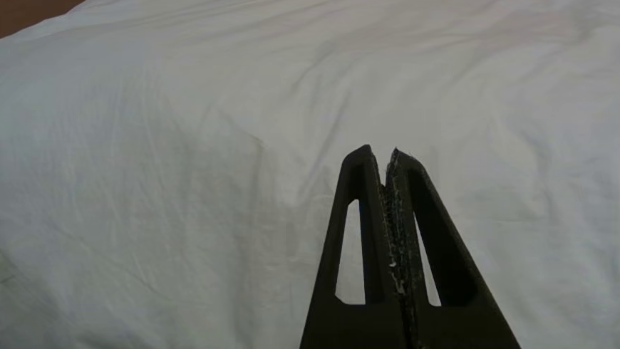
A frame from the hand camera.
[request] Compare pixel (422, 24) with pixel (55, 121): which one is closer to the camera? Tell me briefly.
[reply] Pixel (55, 121) is the nearer one.
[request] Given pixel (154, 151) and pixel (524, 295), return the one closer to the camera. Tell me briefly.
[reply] That's pixel (524, 295).
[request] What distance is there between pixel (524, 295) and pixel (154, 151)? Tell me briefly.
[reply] Straight line: 339 millimetres.
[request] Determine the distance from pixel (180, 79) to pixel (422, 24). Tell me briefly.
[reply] Around 291 millimetres.
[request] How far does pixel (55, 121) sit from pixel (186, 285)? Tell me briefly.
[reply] About 195 millimetres, straight-line.
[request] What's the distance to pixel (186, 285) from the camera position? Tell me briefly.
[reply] The camera is 409 millimetres from pixel (186, 285).
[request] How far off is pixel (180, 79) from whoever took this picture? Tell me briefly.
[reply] Roughly 448 millimetres from the viewpoint.
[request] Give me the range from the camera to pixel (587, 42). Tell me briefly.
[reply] I'd say 479 millimetres.
